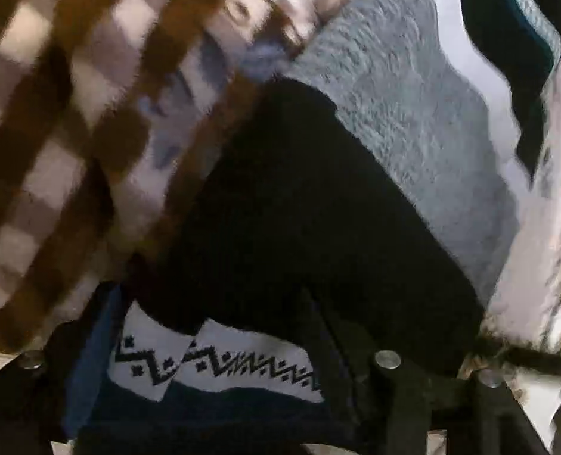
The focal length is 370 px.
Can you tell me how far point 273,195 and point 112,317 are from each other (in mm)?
62

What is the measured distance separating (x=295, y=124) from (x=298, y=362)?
0.085 metres

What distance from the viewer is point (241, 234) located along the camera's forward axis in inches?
4.48

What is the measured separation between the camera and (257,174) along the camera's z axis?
0.112 meters

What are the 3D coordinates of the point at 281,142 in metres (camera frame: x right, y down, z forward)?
(0.001, -0.027, 0.113)

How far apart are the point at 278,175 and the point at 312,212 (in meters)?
0.018

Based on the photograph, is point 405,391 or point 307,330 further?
point 307,330

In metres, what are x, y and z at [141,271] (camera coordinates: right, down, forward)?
(-0.043, 0.014, 0.107)

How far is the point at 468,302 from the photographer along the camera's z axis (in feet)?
0.668

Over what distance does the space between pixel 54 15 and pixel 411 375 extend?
4.85 inches

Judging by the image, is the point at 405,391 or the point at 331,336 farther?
the point at 331,336

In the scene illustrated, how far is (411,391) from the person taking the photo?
72 mm

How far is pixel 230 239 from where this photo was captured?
0.113 metres

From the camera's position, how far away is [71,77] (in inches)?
2.99

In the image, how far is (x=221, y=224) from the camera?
0.366 feet

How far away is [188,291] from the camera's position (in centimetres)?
11.4

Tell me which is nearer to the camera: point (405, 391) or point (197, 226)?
point (405, 391)
